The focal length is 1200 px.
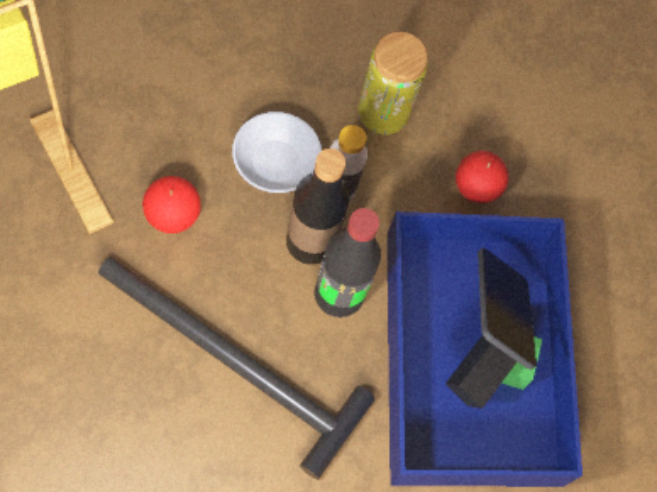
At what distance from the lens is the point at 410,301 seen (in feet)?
4.653

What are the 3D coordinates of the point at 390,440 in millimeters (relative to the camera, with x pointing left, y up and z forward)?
(-70, -219, 1356)

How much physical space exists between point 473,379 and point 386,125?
0.345m

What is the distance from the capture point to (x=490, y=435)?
1.372 m

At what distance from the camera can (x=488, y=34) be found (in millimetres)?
1560

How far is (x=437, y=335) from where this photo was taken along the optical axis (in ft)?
4.617

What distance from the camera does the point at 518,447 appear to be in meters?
1.370

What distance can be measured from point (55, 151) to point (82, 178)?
0.154 feet

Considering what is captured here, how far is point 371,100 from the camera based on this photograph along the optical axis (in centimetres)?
142.6

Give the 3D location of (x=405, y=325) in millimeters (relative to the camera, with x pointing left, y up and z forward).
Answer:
(-90, -93, 1408)

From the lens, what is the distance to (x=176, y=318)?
1361mm

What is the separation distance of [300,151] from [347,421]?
0.341 m

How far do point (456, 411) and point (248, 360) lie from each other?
0.246m

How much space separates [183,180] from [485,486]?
0.489m

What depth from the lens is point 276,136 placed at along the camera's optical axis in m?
1.471

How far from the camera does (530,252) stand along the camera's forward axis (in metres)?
1.455

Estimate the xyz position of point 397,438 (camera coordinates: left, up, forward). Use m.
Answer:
(-0.075, -0.209, 1.307)
